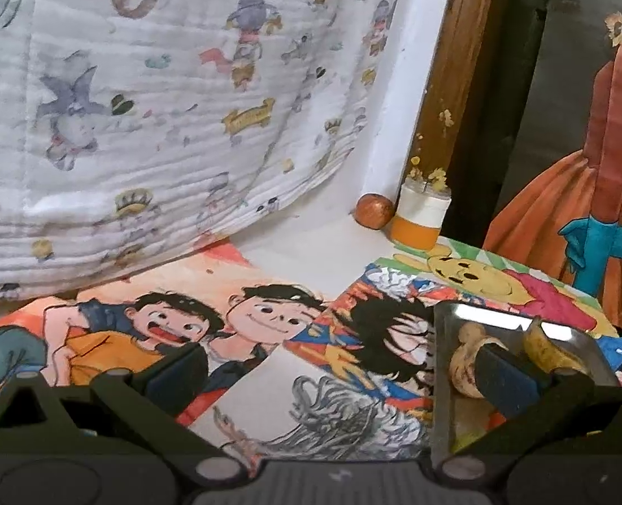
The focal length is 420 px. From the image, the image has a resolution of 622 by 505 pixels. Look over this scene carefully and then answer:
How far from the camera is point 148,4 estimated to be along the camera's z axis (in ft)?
0.751

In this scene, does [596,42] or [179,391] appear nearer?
[179,391]

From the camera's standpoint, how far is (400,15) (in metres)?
0.650

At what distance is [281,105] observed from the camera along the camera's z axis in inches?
16.26

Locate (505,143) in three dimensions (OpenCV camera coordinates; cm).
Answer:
(42.9, -24.1, 83.6)

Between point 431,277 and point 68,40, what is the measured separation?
1.677 ft

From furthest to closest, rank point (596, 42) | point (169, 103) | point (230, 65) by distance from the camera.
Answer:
point (596, 42) > point (230, 65) > point (169, 103)

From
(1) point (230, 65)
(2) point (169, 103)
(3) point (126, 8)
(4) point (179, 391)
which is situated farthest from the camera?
(1) point (230, 65)

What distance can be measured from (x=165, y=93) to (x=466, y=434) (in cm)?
32.4

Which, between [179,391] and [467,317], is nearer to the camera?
[179,391]

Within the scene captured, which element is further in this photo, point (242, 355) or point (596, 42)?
point (596, 42)

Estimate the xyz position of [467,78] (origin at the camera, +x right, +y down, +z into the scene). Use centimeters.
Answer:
(27.1, -30.7, 65.6)

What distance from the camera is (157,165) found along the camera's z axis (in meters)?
0.305

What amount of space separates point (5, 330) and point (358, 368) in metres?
0.265

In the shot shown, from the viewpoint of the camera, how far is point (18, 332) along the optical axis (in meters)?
0.232

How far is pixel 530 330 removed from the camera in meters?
0.394

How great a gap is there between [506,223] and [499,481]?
0.922m

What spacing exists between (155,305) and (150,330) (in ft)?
0.125

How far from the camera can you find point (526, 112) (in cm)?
79.8

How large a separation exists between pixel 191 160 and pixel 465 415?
29.7 cm

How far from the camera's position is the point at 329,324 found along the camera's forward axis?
376 mm

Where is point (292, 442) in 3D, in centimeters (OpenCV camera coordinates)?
(-1.2, 11.1, 22.8)

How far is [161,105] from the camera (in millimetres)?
282
